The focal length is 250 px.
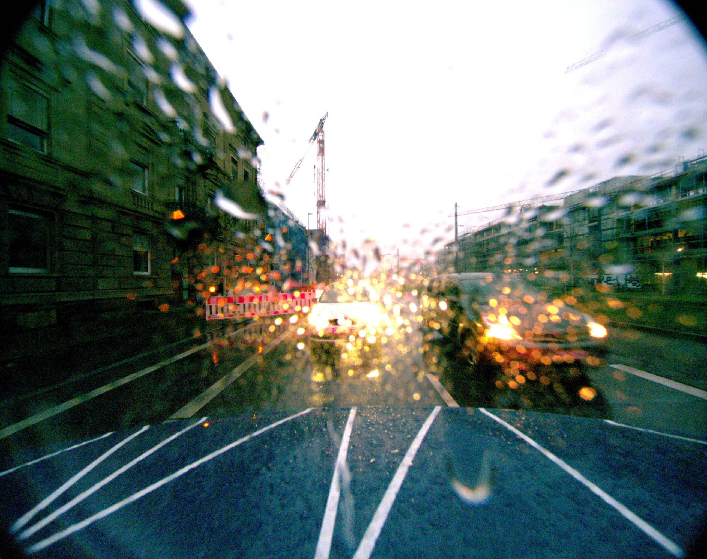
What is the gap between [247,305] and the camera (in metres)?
10.1

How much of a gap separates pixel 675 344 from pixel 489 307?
4.24 m

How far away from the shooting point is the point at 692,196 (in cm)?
3413

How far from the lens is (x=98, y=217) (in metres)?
9.02

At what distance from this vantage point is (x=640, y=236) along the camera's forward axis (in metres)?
39.5

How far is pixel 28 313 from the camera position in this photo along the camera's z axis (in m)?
7.16

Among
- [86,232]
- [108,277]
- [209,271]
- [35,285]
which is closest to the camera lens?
[35,285]

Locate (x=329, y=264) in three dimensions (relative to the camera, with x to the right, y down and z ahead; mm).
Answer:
(-3665, -2495, 35573)

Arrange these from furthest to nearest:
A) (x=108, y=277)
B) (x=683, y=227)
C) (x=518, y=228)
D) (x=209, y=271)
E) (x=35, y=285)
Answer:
(x=518, y=228) → (x=683, y=227) → (x=209, y=271) → (x=108, y=277) → (x=35, y=285)

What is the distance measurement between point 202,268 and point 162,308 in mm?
3761

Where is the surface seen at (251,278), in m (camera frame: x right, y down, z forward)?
(-9.27, -0.37, 22.34)

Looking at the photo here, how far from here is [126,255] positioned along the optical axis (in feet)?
33.2

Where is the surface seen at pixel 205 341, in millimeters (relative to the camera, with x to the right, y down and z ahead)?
(-5637, 2211, 9375)

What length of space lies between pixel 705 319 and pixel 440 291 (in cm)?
1226

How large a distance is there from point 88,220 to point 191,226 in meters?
3.89

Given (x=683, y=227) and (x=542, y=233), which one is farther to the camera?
(x=542, y=233)

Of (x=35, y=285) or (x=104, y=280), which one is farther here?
(x=104, y=280)

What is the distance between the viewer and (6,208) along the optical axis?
22.4ft

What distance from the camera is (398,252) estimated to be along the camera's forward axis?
6667cm

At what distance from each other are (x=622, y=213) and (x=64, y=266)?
225 feet

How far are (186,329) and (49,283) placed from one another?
3993 millimetres

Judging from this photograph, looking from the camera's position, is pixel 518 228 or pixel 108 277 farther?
pixel 518 228

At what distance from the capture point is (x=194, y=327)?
9165 millimetres
